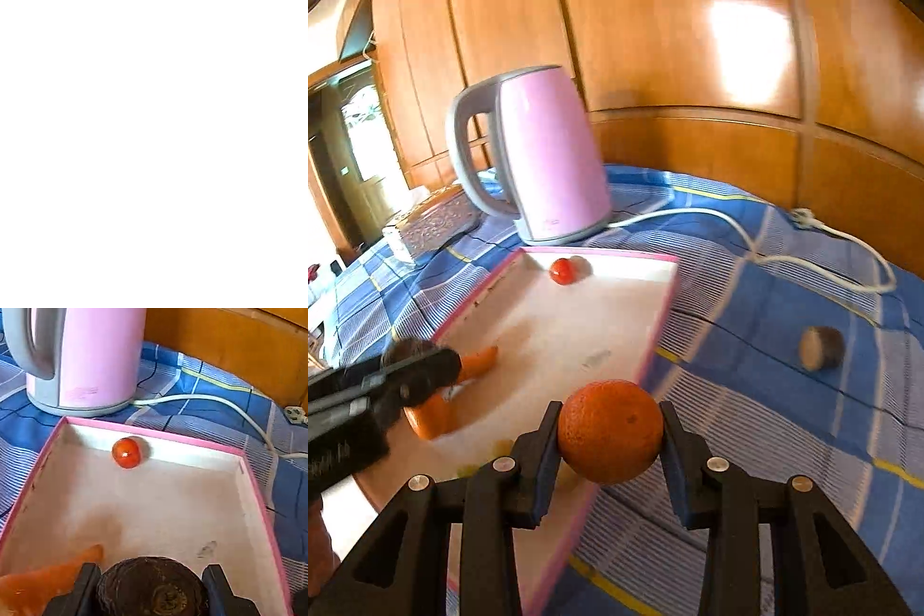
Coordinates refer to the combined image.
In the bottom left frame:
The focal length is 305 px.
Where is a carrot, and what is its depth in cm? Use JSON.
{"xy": [25, 599], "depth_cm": 13.5}
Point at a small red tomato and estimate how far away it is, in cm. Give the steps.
Pixel: (127, 452)
Edge pixels: (118, 440), (136, 466)
Apparent span = sqrt((136 - 118)^2 + (466 - 440)^2) = 32 px
Actual span ≈ 2.9 cm
Depth = focal length * actual span / apparent span = 305 * 2.9 / 32 = 27.6 cm
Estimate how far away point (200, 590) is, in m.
0.10
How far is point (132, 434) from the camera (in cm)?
29.4
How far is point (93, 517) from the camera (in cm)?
23.5
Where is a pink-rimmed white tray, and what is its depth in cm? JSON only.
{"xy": [247, 473], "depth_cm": 27.7}
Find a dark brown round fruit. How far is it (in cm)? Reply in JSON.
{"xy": [153, 609], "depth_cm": 9.5}
